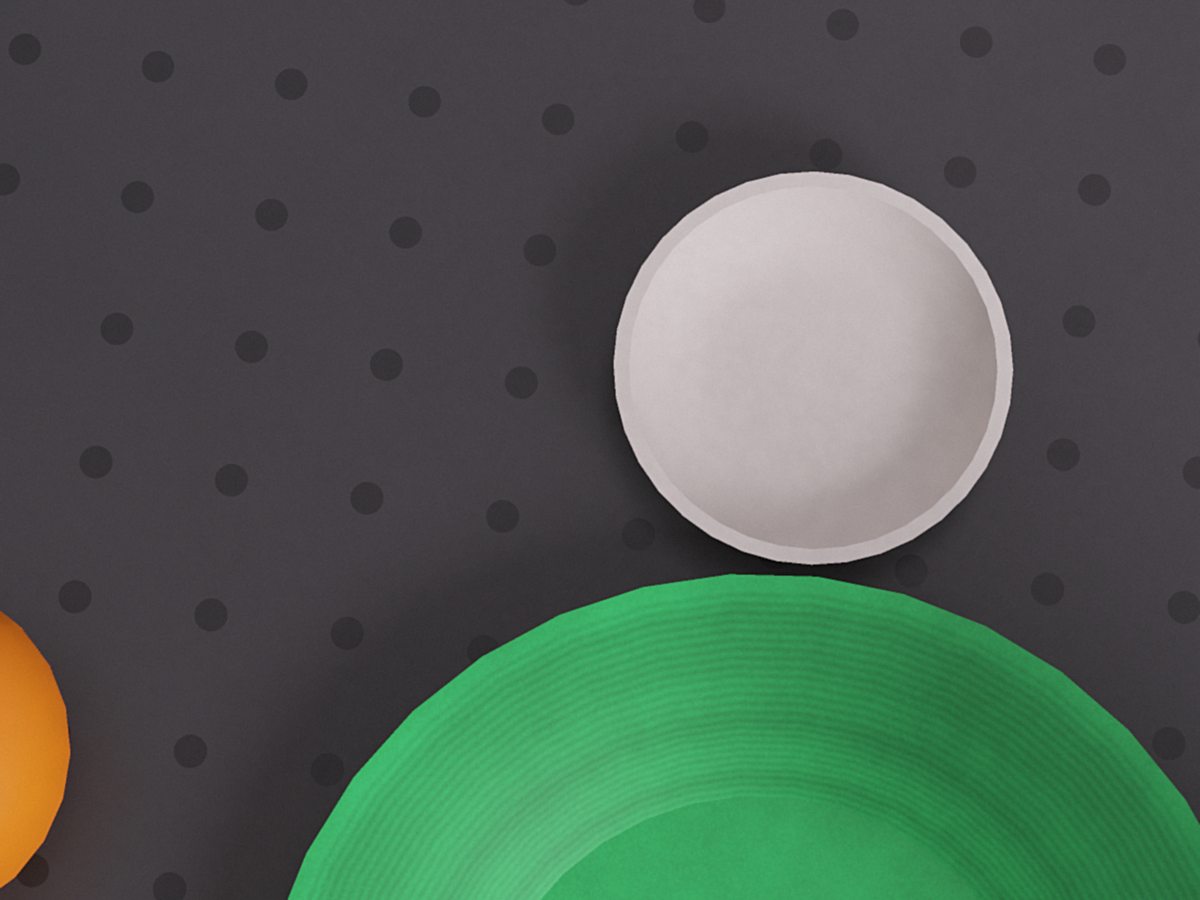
**In this picture, how far from the camera is the bowl at x=813, y=368? Report lengths in centimeters. Say it as you would aloud.**
eighty-two centimetres

**Distance, the bowl at x=813, y=368 to point x=1014, y=749? Report lengths in centimeters. Say it as you would aloud.**
nine centimetres

**Does the gap between the lens and point x=737, y=830 exceed 170 centimetres? Write 1 for yes and 0 for no.**
0

**what is distance of point x=1057, y=220 to the camera
Report lengths in centimeters. Say it as you would aloud.**
eighty-two centimetres

**Work out how far point x=260, y=885 is from the camera's viewpoint. Report lengths in centimeters. Say it as you would aloud.**
eighty centimetres

**So how far away from us is point x=888, y=253 in this picture? Report lengths in centimeters. Say it as you would aloud.**
eighty-two centimetres

**How far are point x=370, y=656 and point x=1057, y=220 from each other? Report lengths in centimeters. Say it as you would aloud.**
sixteen centimetres

**How far from point x=737, y=830 is point x=888, y=253? Report lengths in centimeters. Say it as you would aloud.**
twelve centimetres

